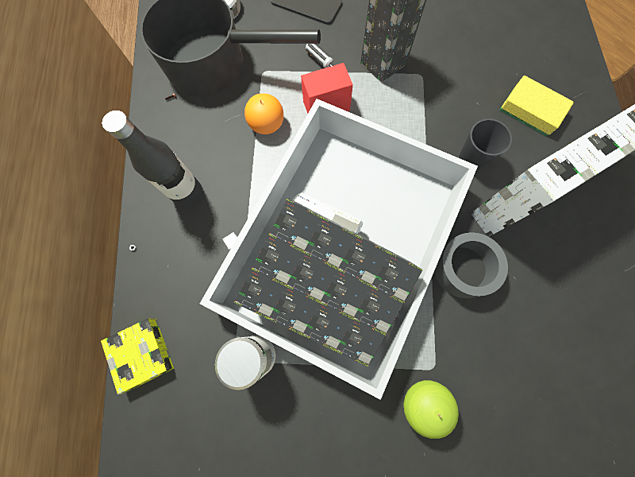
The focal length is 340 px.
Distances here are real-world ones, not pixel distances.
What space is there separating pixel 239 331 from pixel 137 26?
69.7 centimetres

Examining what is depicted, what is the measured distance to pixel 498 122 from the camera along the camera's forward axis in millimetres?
583

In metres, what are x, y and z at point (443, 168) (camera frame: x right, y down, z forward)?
(0.222, -0.124, 0.597)

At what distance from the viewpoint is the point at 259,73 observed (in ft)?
2.33

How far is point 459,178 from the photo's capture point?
0.60 m

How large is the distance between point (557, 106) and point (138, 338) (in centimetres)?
85.2

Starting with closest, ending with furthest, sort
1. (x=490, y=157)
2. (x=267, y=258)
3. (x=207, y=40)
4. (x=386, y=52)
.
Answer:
(x=267, y=258)
(x=490, y=157)
(x=386, y=52)
(x=207, y=40)

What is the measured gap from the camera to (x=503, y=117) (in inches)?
26.47

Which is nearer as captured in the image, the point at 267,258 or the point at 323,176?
the point at 267,258

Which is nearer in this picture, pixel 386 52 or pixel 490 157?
pixel 490 157

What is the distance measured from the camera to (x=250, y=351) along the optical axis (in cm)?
45.4

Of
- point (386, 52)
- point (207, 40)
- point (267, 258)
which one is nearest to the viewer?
point (267, 258)

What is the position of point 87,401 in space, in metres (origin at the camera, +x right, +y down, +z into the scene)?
(-0.507, 0.358, 0.748)

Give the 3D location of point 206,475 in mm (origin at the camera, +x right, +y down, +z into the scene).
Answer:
(-172, 367, 526)

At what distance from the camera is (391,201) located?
62.9 cm

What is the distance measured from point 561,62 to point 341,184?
0.53 meters

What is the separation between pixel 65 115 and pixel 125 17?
144.5 centimetres

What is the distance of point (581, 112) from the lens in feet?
2.20

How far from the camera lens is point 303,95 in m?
0.66

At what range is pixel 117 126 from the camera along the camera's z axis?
42.0 centimetres

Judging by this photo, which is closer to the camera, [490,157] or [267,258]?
[267,258]

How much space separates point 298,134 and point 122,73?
722 mm

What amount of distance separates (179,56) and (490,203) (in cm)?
68.2
